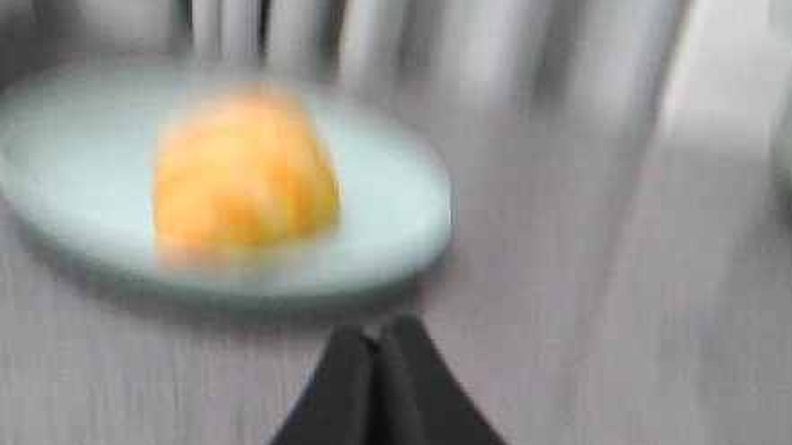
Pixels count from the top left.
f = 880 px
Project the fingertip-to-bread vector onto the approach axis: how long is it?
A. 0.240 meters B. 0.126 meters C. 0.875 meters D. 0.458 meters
A
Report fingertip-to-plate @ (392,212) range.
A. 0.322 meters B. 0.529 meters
A
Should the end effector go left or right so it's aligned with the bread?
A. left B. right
A
